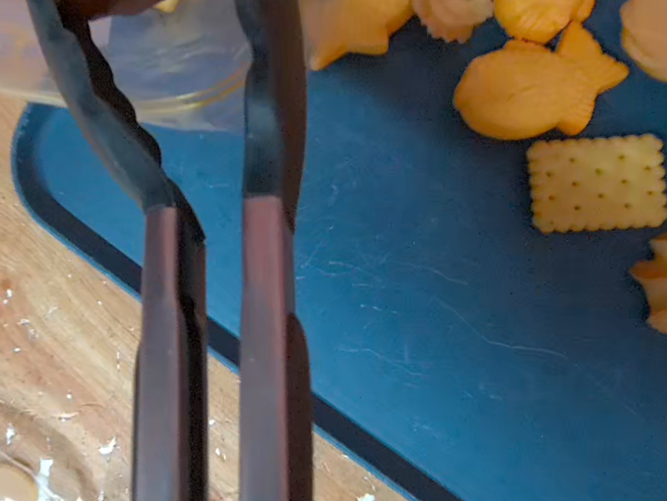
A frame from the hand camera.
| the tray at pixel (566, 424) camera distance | 23.5 centimetres |
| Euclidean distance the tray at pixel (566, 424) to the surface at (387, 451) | 6.8 centimetres |
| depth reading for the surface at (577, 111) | 23.6 centimetres |
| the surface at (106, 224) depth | 23.3 centimetres |
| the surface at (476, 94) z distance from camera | 23.4 centimetres |
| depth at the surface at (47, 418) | 22.4 centimetres |
